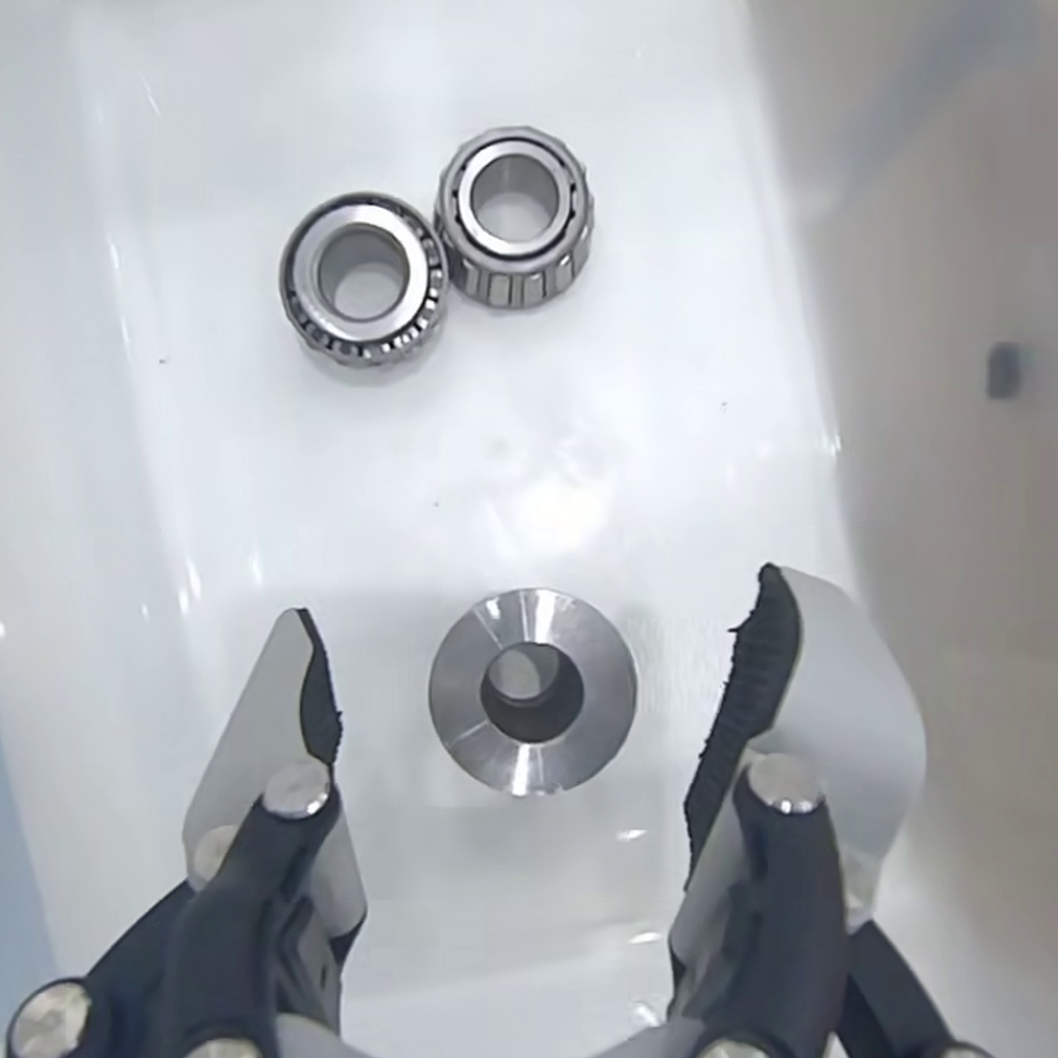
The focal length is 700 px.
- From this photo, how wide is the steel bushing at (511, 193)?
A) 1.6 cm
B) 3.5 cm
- B) 3.5 cm
